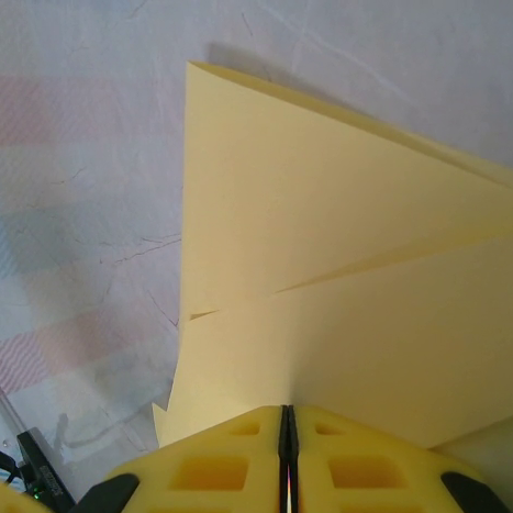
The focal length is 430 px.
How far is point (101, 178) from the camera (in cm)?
13.6
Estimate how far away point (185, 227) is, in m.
0.106
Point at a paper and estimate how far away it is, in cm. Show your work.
Position in the image: (433, 348)
Edge pixels: (387, 267), (431, 445)
Apparent span = √((431 - 387)² + (445 - 267)²) = 183 px
Actual span ≈ 2.9 cm
Distance from the camera = focal length × actual span / apparent span = 430 × 2.9 / 183 = 6.8 cm
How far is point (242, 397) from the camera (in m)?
0.106
